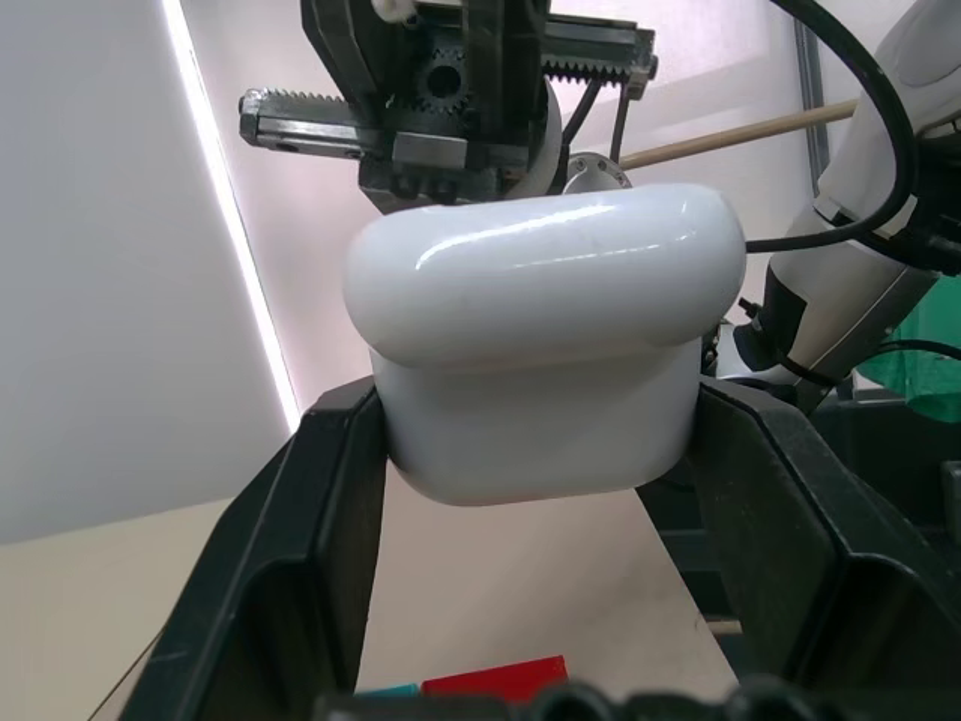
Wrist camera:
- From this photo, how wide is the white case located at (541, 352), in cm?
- approx. 4.5 cm
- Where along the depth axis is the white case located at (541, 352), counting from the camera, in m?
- approx. 0.075 m
